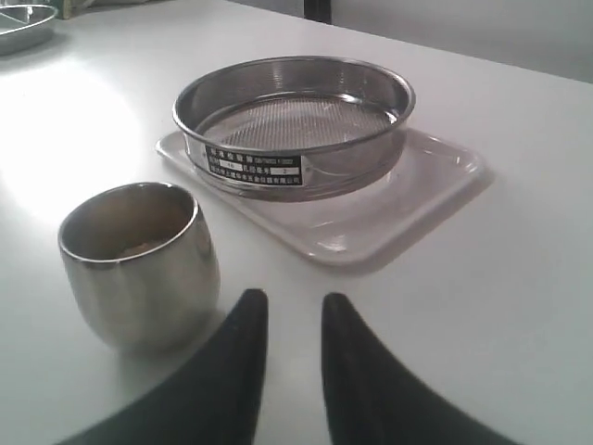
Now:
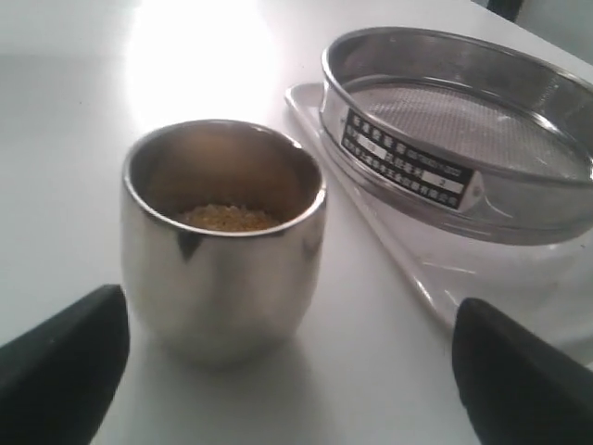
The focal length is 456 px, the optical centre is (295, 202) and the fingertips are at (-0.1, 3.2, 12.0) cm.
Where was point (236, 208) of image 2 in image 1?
[147, 244]
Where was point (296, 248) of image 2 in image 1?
[192, 247]
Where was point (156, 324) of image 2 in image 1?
[120, 337]
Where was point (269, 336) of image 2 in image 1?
[198, 313]
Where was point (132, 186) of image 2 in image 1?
[69, 252]
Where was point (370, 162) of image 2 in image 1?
[234, 176]
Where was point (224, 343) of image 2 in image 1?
[169, 328]
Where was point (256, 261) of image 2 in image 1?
[167, 265]
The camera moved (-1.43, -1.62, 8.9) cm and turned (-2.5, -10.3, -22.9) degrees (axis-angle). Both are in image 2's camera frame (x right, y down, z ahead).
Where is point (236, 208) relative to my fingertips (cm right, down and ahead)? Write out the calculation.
Match in image 1: (147, 244)
Lens distortion: small
Without the rotation = (147, 244) rotated by (2.5, 10.3, 22.9) degrees = (231, 181)
Parallax in y = 181 − 208 = -27 px
Pixels from centre = 181 − 202 = -21 px
Depth = (focal length × move down − pixels from centre × move ahead) ÷ parallax = (456 × (-1.62) − (-21) × 8.9) ÷ (-27) = (-738.72 − (-186.9)) ÷ (-27) = -551.82 ÷ (-27) = 20.4 cm
Right of the camera = (x − centre x) × depth ÷ focal length = (236 − 295) × 20.4 ÷ 456 = -2.6 cm
Down from the camera = (y − centre y) × depth ÷ focal length = (208 − 202) × 20.4 ÷ 456 = 0.3 cm
Offset = (right, down, depth) − fingertips = (-2.6, 0.3, 20.4) − (-0.1, 3.2, 12.0) = (-2.5, -2.9, 8.4) cm
Between the fingers? no
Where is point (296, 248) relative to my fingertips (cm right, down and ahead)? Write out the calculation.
Match in image 1: (192, 247)
Lens distortion: small
Without the rotation = (192, 247) rotated by (2.5, 10.3, 22.9) degrees = (269, 200)
Parallax in y = 200 − 248 = -48 px
Pixels from centre = 200 − 202 = -2 px
Depth = (focal length × move down − pixels from centre × move ahead) ÷ parallax = (456 × (-1.62) − (-2) × 8.9) ÷ (-48) = (-738.72 − (-17.8)) ÷ (-48) = -720.92 ÷ (-48) = 15.0 cm
Right of the camera = (x − centre x) × depth ÷ focal length = (296 − 295) × 15.0 ÷ 456 = 0.0 cm
Down from the camera = (y − centre y) × depth ÷ focal length = (248 − 202) × 15.0 ÷ 456 = 1.5 cm
Offset = (right, down, depth) − fingertips = (0.0, 1.5, 15.0) − (-0.1, 3.2, 12.0) = (0.1, -1.7, 3.0) cm
Between the fingers? no
